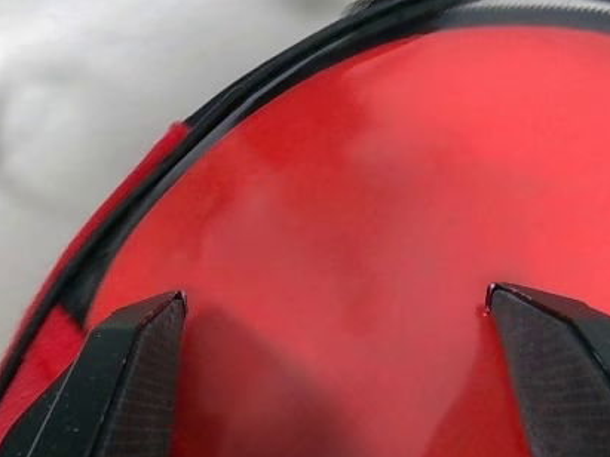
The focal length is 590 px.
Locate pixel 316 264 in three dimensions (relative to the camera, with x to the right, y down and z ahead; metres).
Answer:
(0.002, 0.007, 0.110)

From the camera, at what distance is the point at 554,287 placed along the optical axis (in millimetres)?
104

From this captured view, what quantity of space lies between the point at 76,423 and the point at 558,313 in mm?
63

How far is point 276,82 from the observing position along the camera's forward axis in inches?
5.00

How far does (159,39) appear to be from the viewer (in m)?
0.163

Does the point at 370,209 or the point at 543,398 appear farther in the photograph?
the point at 370,209

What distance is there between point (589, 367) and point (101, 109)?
129 millimetres

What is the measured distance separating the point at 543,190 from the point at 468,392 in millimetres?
43

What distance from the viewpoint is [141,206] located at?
11.7cm

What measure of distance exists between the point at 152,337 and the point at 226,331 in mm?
27

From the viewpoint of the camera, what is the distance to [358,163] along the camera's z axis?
120 mm

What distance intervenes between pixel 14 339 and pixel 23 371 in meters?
0.013

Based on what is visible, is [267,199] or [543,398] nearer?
[543,398]

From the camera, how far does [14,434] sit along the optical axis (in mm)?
61

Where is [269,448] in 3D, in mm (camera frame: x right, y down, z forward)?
(-6, 36, 93)

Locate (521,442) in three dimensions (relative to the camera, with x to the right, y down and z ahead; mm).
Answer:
(34, 33, 91)

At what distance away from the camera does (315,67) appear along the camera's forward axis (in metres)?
0.128

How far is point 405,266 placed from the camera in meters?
0.108

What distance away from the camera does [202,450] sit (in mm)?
92

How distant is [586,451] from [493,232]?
0.157 ft
